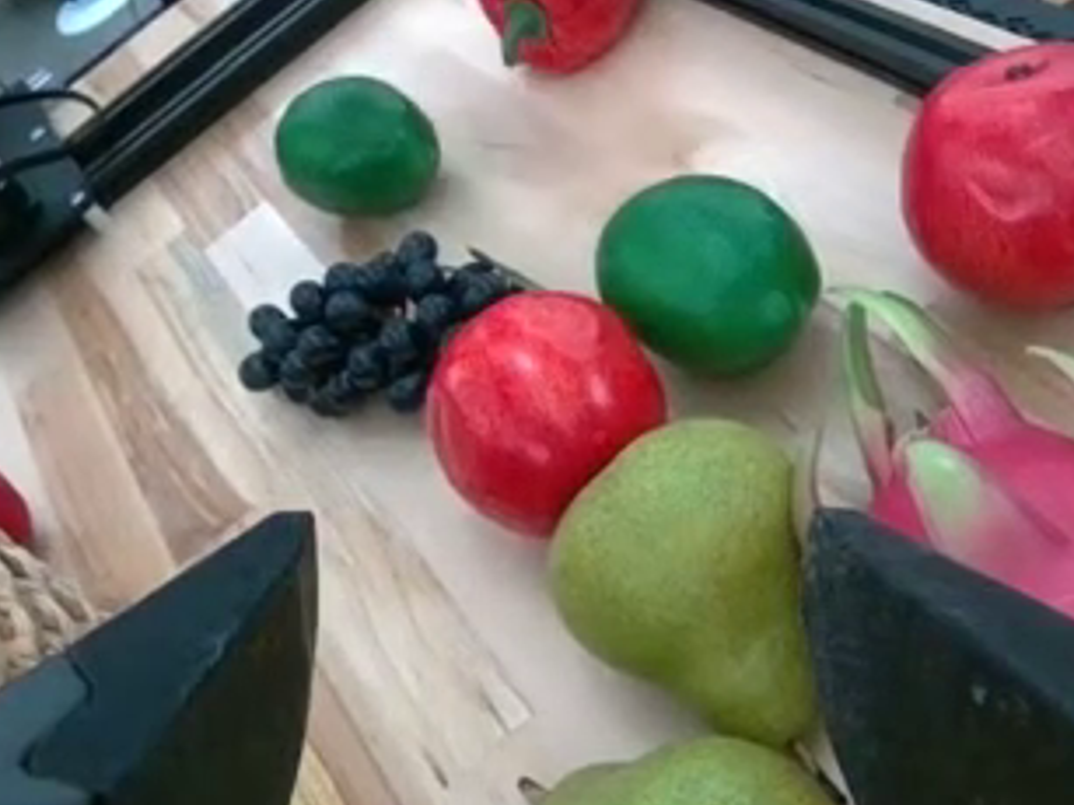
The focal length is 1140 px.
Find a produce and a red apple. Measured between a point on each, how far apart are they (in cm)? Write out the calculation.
Produce: pixel (676, 533), depth ≈ 31.6 cm
Red apple: pixel (1044, 187), depth ≈ 33.2 cm
Difference in the image plane ≈ 14.9 cm
Depth difference = 33.2 - 31.6 = 1.6 cm
Straight-line distance = √(difference in the image plane² + depth difference²) = √(14.9² + 1.6²) = 15.0 cm
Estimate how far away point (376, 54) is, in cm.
66.5
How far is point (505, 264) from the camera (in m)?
0.508
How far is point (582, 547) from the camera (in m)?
0.328
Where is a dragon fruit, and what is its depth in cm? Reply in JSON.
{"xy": [1051, 512], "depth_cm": 25.1}
